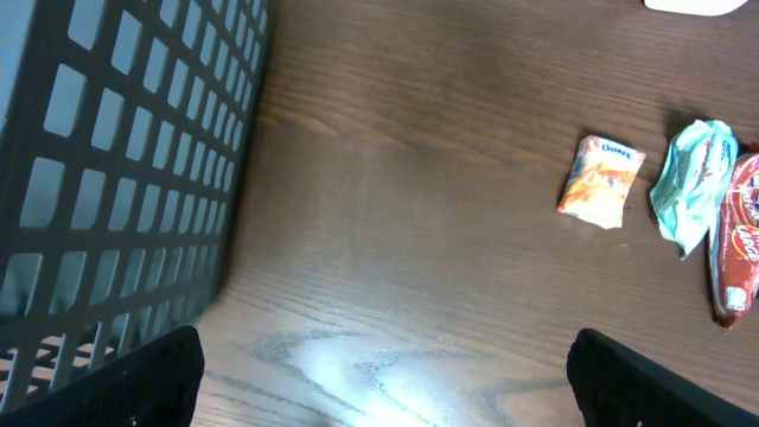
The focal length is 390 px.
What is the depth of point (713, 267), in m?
0.345
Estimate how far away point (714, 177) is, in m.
0.328
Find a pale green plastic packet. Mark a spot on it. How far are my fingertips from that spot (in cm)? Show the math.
Where the fingertips would meet: at (378, 350), depth ≈ 9.5 cm
Pale green plastic packet: at (691, 185), depth ≈ 32.6 cm
Ahead = object depth − fingertip depth = 32.6 − 9.5 = 23.1 cm
Right of the fingertips ≈ 26.6 cm
Down from the fingertips ≈ -5.8 cm
Straight-line distance = √(ahead² + right² + down²) = √(23.1² + 26.6² + (-5.8)²) = 35.7 cm
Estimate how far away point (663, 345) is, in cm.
35.6
